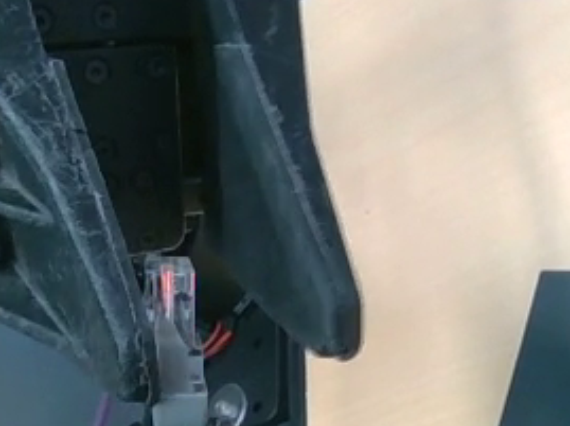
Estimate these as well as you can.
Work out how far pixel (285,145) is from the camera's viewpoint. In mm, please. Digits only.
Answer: 160
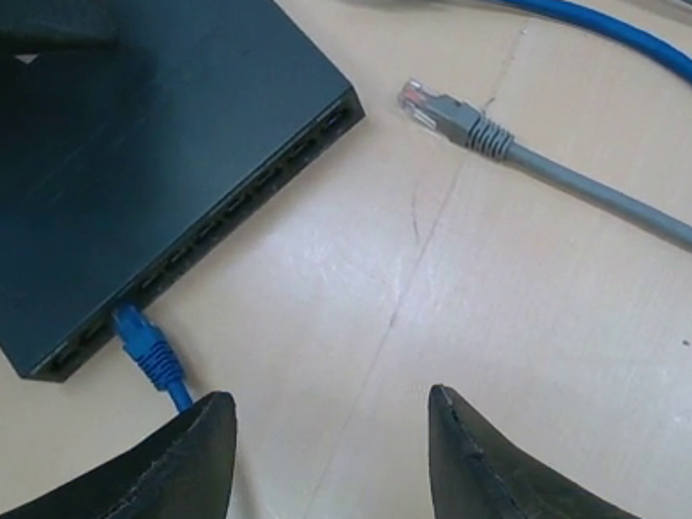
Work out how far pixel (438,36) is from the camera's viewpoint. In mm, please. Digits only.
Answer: 273
